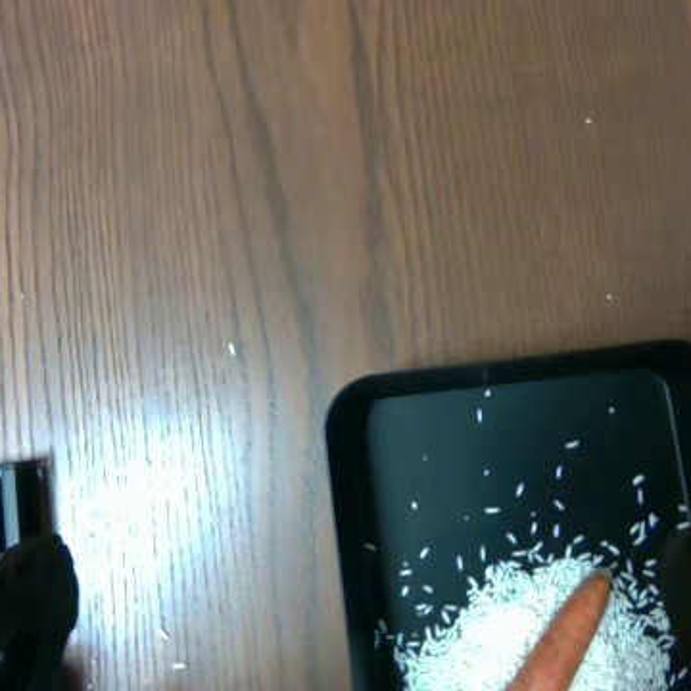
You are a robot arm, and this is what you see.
Input: quick check: the black tray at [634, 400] left or right of the tool tip
Output: I'm going with right.
Input: What is the forward (approach-axis) distance from the jaw tips to the black tray (cm)?
Output: 21 cm more.
